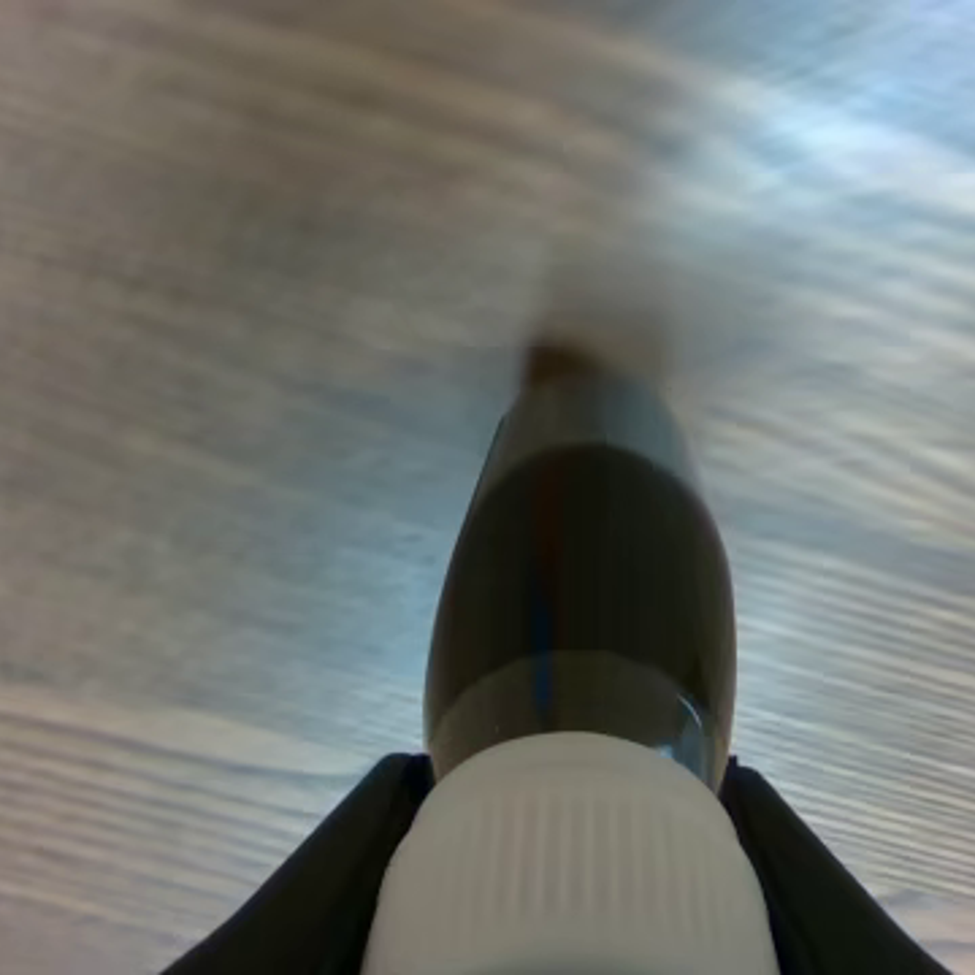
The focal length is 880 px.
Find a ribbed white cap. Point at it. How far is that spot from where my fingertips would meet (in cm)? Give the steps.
Where the fingertips would meet: pixel (557, 801), depth ≈ 9.5 cm
Ribbed white cap: pixel (567, 868), depth ≈ 6.3 cm
Forward = object depth - fingertip depth = 6.3 - 9.5 = -3.2 cm
Right of the fingertips ≈ 0.1 cm
Down from the fingertips ≈ -0.6 cm
Straight-line distance = √(forward² + right² + down²) = √((-3.2)² + 0.1² + (-0.6)²) = 3.3 cm
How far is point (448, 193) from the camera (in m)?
0.150
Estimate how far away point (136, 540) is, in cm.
18.4
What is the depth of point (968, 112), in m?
0.140
